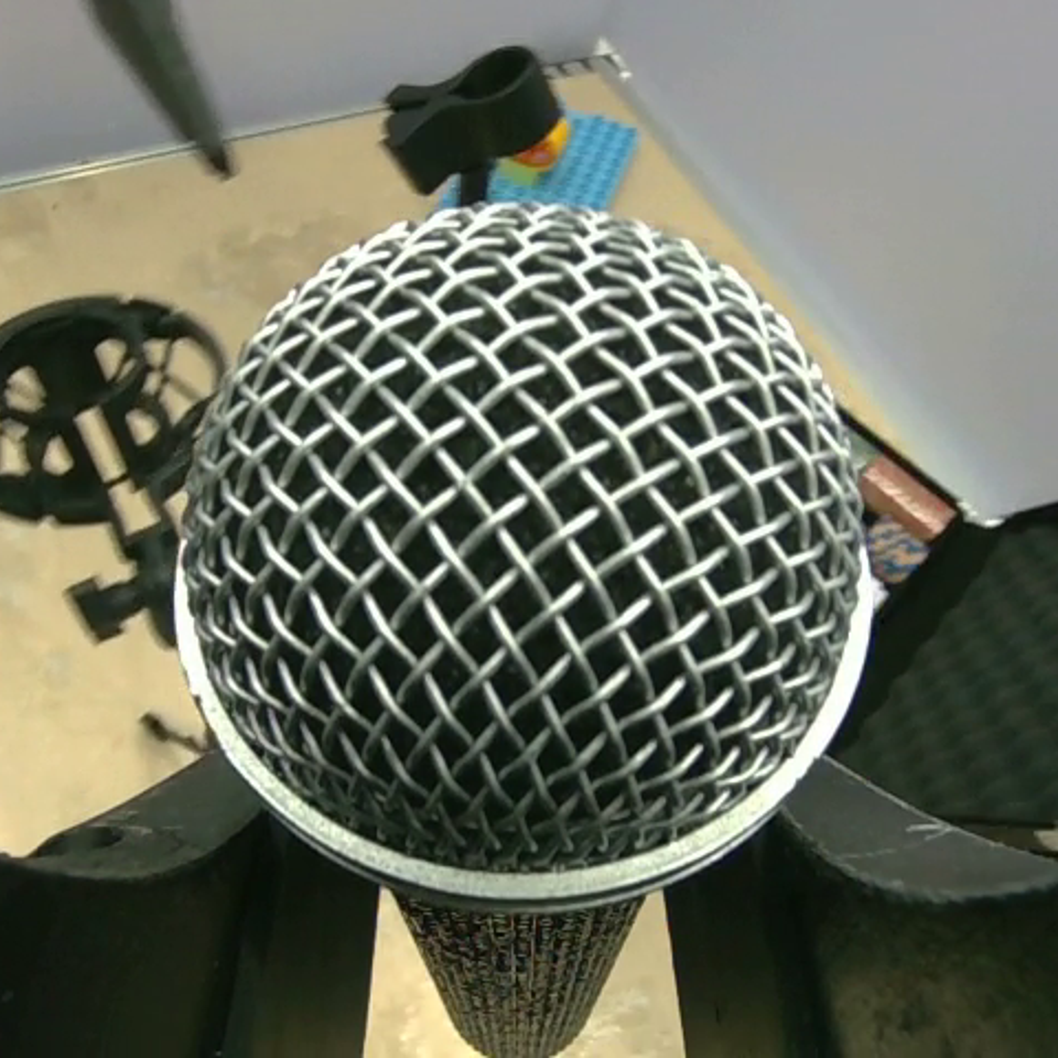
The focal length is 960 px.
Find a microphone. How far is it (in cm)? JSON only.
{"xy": [523, 594], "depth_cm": 6.2}
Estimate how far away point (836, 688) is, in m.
0.077
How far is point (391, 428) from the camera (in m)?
0.066
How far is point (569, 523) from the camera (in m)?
0.063
